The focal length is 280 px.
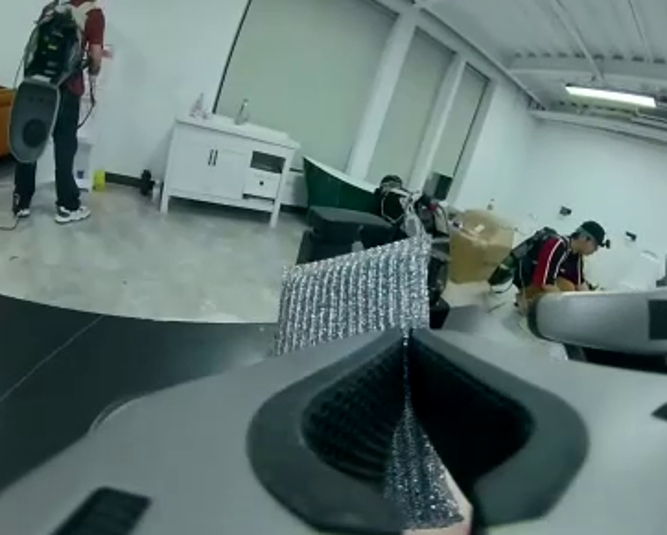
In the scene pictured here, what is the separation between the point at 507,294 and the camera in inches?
98.53

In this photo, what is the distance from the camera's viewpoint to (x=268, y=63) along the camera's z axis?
226.1 centimetres

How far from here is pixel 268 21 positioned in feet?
6.669

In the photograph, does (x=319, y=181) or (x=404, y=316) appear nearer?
(x=404, y=316)

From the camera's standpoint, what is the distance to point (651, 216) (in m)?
2.250

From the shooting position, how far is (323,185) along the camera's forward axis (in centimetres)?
246.8

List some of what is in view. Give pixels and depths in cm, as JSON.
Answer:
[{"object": "scrubber", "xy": [354, 290], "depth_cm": 13.2}]

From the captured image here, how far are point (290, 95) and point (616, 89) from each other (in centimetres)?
375.5

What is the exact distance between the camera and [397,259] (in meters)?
0.130

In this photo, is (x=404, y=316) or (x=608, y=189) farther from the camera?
(x=608, y=189)

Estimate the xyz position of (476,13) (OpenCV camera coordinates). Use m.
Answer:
(1.480, -2.795, 1.989)

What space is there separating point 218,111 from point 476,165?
3.508m

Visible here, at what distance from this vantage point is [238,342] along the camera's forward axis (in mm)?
349

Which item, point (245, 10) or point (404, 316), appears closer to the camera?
point (404, 316)

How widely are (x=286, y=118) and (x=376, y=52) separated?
1.287m

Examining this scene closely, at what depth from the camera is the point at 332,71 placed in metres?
2.478

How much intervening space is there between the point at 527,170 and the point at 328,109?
368.8 cm

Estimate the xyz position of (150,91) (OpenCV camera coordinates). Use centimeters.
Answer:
(-169.0, -139.6, 200.5)
